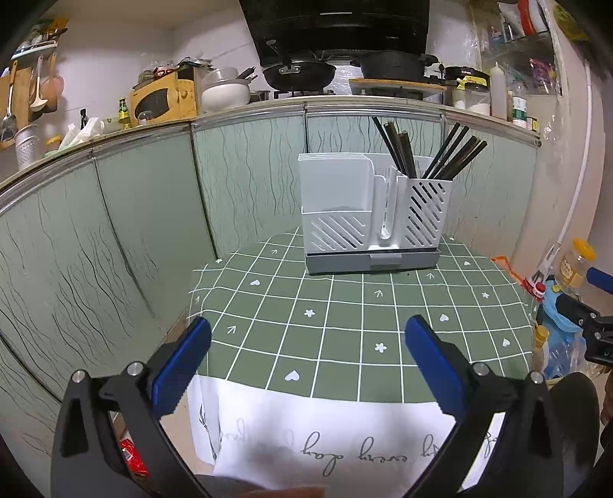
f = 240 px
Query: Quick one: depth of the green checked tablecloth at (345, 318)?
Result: 306mm.
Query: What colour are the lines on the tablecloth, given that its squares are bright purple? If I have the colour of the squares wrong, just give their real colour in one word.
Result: Green
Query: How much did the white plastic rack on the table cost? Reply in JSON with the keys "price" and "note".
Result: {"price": null, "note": "The photo doesn't show what the rack cost, so I can't tell."}
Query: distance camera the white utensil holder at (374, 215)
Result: Close to 344mm.
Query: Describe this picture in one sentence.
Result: A gripper's dark jaws with blue pads reach toward a table with a checked cloth and a white plastic rack holding dark-handled utensils, with pans and kitchen items on the counter behind.
